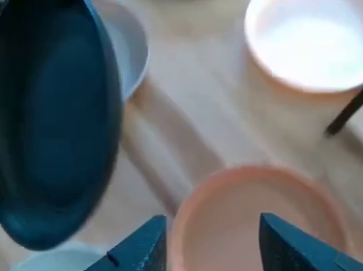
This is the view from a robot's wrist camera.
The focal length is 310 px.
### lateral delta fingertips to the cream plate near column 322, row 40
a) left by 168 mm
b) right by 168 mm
b

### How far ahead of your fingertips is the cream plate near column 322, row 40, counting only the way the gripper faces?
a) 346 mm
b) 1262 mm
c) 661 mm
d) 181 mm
a

